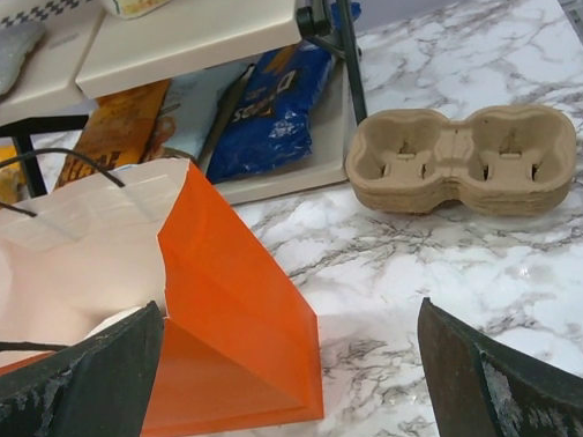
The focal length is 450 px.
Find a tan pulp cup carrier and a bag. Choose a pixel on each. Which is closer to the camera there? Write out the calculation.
Tan pulp cup carrier: pixel (505, 161), depth ~ 47.2 cm
Bag: pixel (104, 250), depth ~ 37.3 cm
Compare the depths: 37.3 < 47.2
Closer: bag
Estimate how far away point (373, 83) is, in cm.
64.4
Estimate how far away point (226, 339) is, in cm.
28.8
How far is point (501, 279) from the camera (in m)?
0.46
